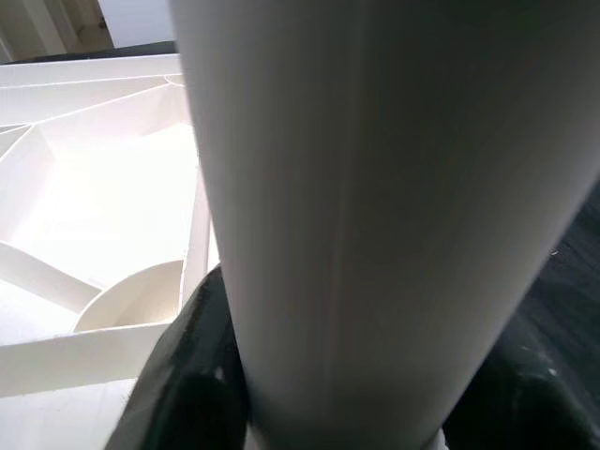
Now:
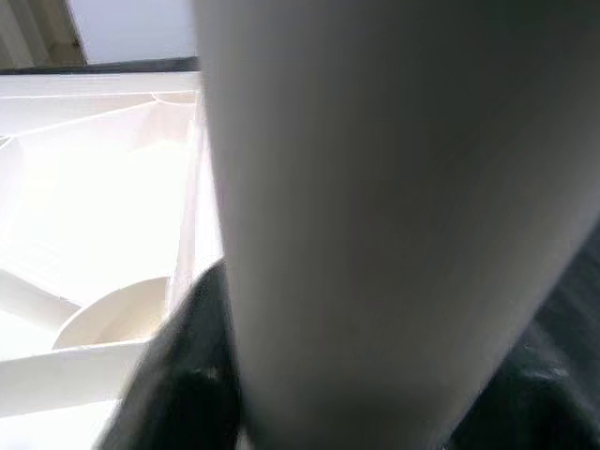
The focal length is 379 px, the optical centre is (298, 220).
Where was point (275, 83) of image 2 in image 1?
[274, 93]
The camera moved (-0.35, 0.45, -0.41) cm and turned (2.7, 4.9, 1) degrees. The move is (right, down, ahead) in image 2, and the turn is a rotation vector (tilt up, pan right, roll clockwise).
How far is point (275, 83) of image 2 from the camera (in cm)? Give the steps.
Same point in image 1: (274, 93)
Lens distortion: small
Corrected for the turn = (274, 93) rotated by (-2.7, -4.9, -1) degrees = (240, 112)
Shift in x = 240 - 275 = -35 px
Pixels from centre = 240 - 298 = -58 px
Depth = (focal length × move right - pixels from centre × move ahead) / shift = (379 × (-0.35) - (-58) × (-0.41)) / (-35) = (-132.65 - 23.78) / (-35) = -156.43 / (-35) = 4.5 cm
